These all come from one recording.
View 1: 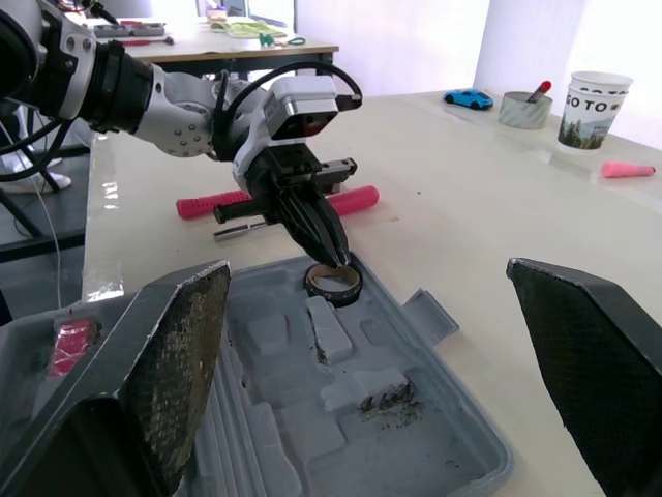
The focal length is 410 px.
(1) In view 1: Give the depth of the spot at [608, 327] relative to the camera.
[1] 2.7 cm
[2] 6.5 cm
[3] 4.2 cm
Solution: 2
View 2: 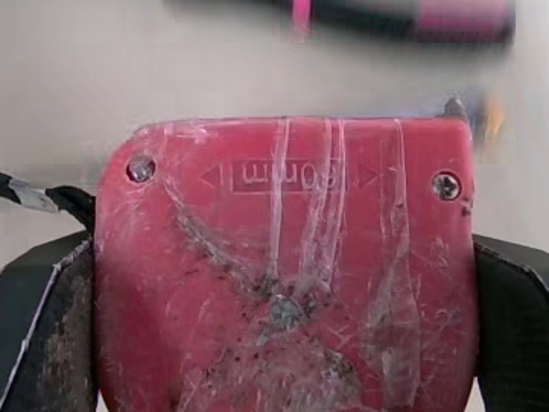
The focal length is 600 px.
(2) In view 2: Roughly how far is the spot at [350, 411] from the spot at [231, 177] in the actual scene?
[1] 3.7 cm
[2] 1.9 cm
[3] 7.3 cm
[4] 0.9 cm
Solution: 1
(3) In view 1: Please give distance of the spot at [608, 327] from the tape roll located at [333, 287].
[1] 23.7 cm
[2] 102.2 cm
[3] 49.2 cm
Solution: 1
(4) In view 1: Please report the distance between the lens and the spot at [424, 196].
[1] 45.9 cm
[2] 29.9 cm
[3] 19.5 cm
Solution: 1
